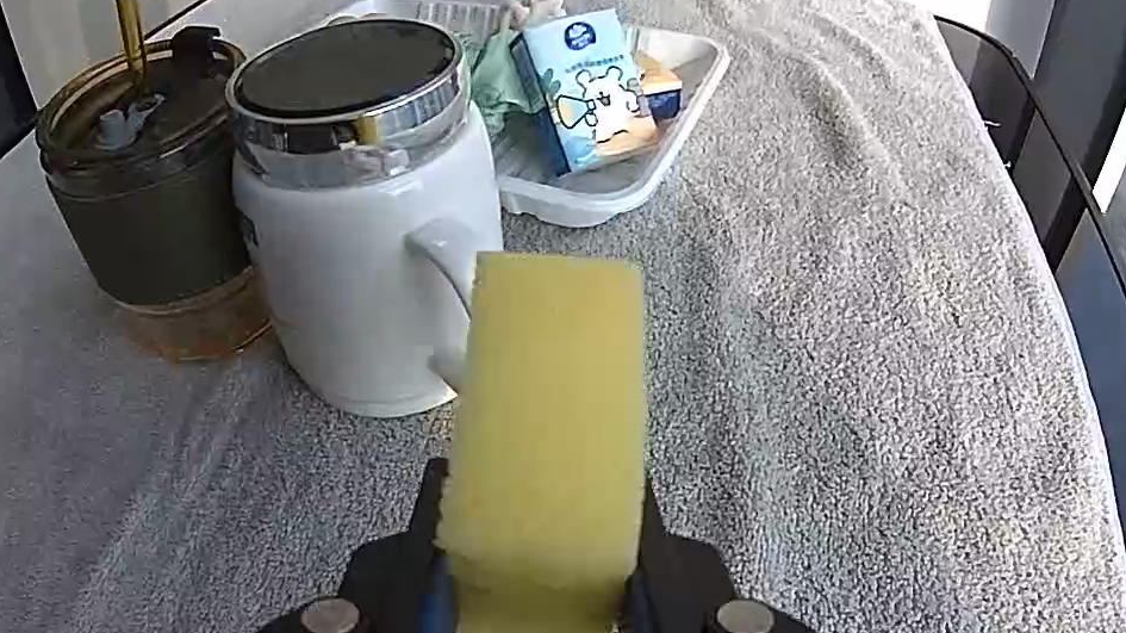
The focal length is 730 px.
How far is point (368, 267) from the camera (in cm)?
21.2
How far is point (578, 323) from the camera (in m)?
0.10
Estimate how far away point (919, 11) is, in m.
0.56
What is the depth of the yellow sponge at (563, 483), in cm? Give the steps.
Real span ≈ 2.5 cm
Endpoints: (449, 473), (644, 491)
Span in the image = √((644 - 449)² + (491 - 473)²) = 196 px
Depth = focal length × real span / span in the image = 730 × 2.5 / 196 = 9.3 cm
